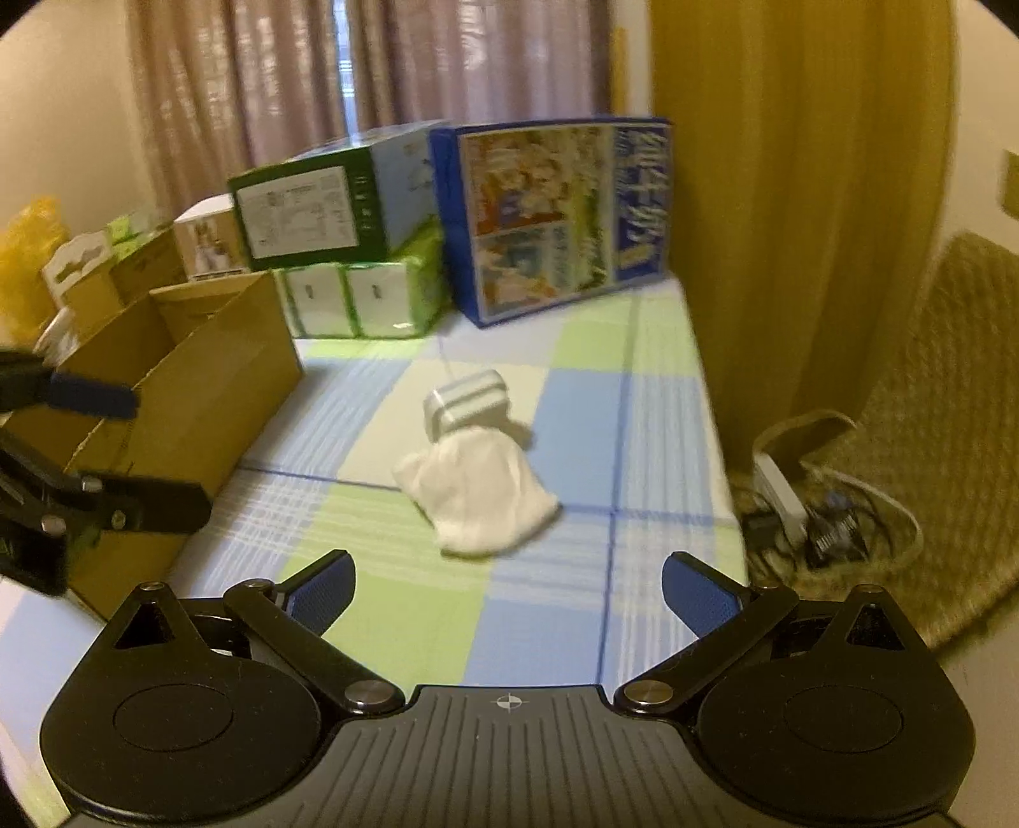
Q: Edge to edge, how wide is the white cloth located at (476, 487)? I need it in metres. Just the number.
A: 0.076
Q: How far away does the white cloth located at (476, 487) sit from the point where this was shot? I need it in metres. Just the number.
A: 0.306
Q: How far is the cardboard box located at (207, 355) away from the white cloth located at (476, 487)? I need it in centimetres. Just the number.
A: 25.3
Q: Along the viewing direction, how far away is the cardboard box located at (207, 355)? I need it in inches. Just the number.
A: 13.2
